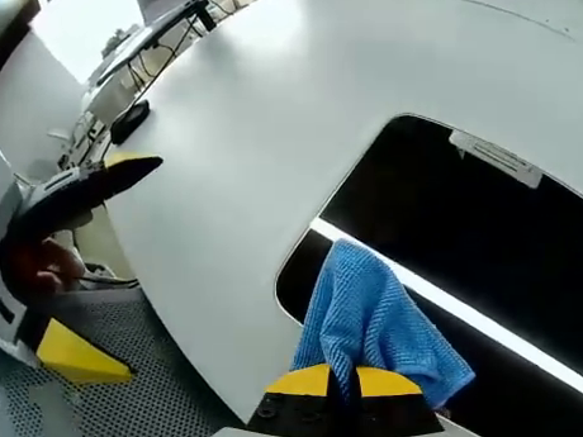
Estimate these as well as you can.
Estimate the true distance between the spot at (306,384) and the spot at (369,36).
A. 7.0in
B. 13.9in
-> B. 13.9in
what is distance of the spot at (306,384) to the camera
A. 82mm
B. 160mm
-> A. 82mm
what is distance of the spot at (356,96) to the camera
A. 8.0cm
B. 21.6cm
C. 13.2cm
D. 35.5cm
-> B. 21.6cm
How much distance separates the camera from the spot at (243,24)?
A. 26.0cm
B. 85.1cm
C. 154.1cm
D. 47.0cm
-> D. 47.0cm
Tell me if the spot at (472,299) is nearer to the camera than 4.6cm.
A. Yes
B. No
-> B. No
